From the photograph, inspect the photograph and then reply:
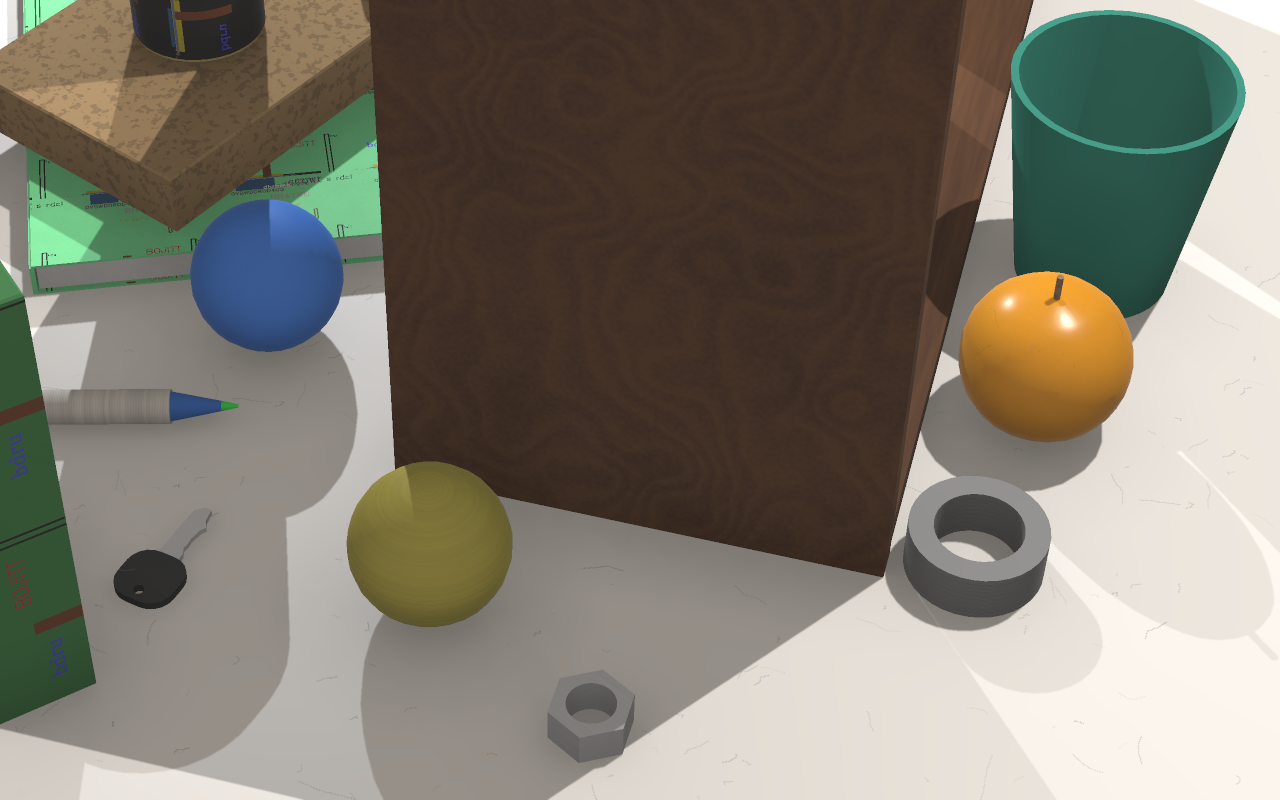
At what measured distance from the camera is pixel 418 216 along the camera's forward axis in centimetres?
85.9

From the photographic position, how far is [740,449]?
0.895 m

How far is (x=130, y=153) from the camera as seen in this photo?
3.314 feet

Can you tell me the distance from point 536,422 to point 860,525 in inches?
4.63

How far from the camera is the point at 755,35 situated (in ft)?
2.539

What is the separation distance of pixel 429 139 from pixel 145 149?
0.710 ft

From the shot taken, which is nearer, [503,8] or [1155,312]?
[503,8]

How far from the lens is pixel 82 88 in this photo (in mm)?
1038

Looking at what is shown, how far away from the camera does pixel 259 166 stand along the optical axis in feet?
3.423

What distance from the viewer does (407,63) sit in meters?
0.816

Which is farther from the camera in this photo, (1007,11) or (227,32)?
(1007,11)

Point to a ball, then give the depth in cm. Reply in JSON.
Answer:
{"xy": [429, 544], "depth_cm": 86.0}

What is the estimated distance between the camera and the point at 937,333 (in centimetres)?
99.3

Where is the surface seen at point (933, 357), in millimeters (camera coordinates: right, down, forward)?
(110, -16, 983)

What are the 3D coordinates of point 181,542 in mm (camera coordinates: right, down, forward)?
(-161, 50, 920)

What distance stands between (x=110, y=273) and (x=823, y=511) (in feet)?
0.990

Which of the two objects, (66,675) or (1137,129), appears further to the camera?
(1137,129)

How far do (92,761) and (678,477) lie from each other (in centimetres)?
22.0
